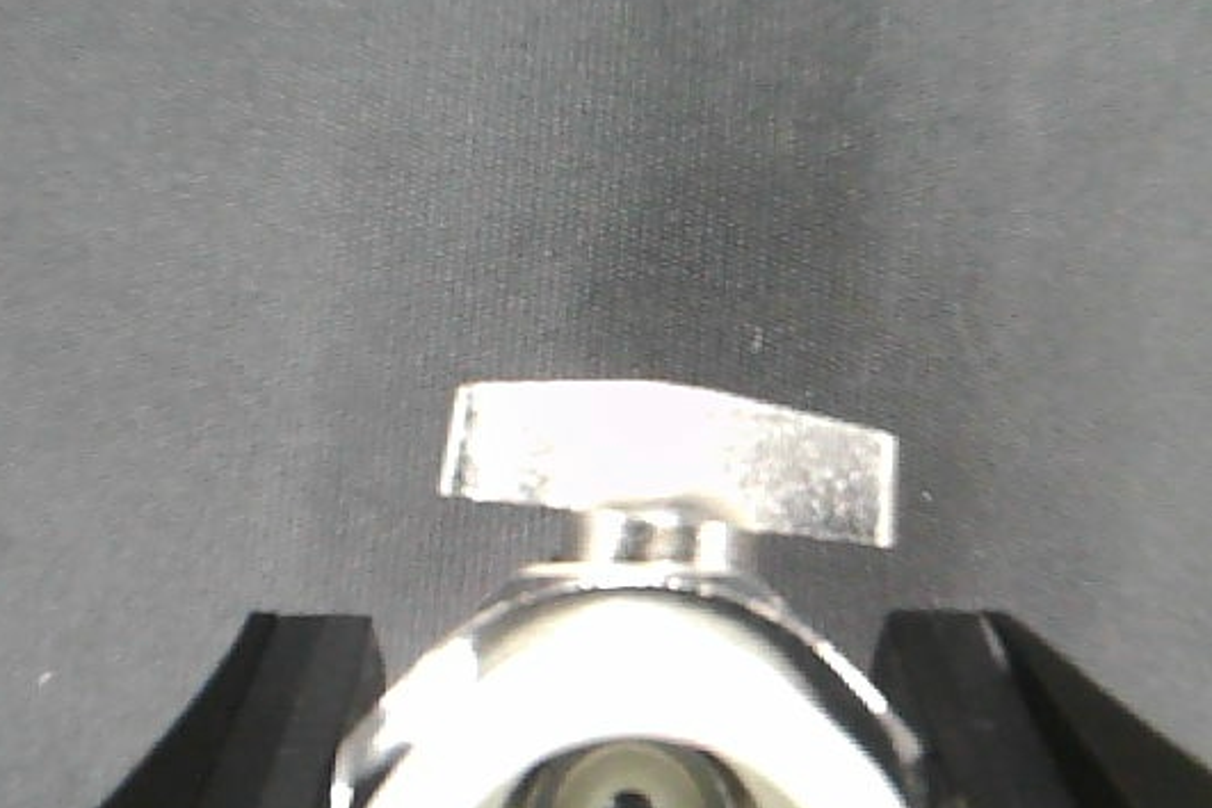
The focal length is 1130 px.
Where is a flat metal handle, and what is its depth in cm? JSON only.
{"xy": [667, 469], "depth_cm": 11.5}
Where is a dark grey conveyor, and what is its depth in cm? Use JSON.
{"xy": [240, 222], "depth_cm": 23.1}
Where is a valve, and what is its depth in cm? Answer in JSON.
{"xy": [653, 667], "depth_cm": 9.2}
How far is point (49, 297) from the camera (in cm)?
23.0
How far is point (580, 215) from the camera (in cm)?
23.1
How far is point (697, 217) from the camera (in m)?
0.230
